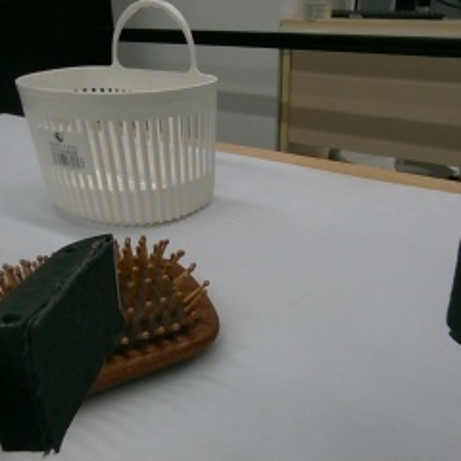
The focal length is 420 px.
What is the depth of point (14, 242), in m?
0.30
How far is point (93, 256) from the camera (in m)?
0.09
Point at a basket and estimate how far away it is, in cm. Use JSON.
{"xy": [120, 145], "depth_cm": 28.4}
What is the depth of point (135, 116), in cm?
27.6
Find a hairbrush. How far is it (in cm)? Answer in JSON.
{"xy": [148, 317], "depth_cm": 18.7}
